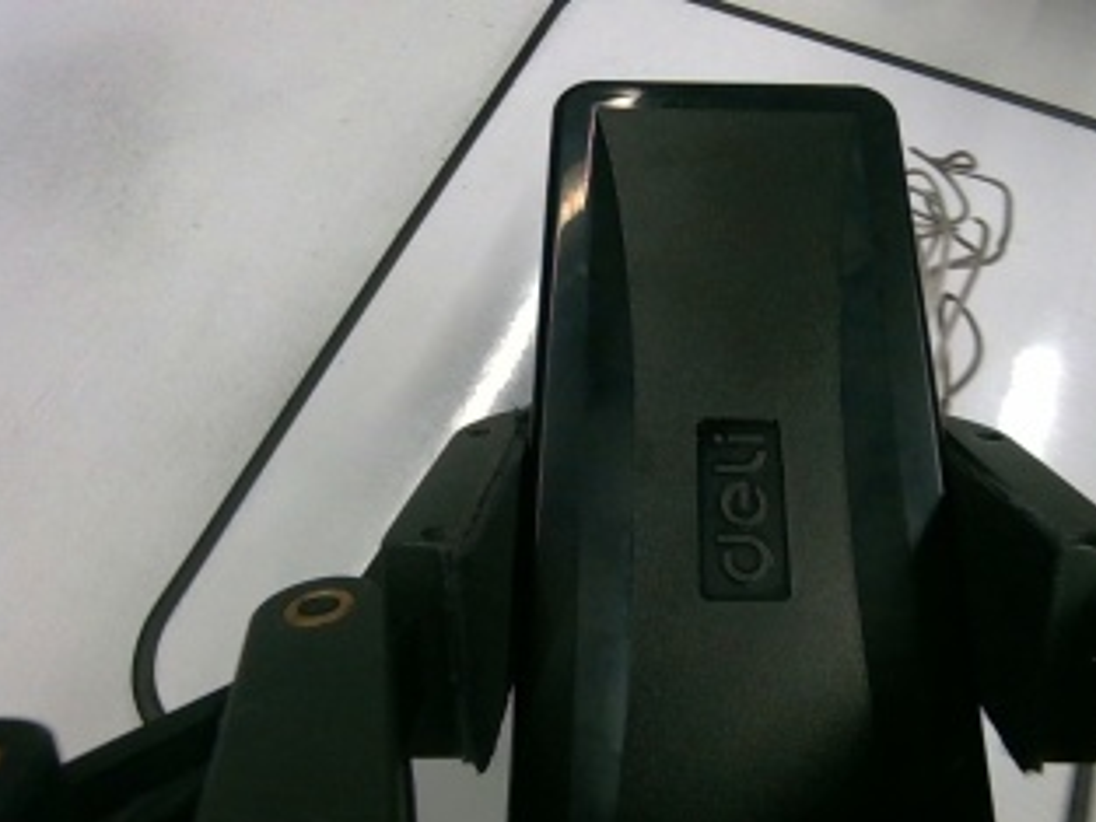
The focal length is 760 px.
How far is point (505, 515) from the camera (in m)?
0.076
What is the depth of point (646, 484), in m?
0.079
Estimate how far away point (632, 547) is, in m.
0.077
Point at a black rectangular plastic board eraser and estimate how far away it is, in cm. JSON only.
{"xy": [744, 690], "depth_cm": 7.2}
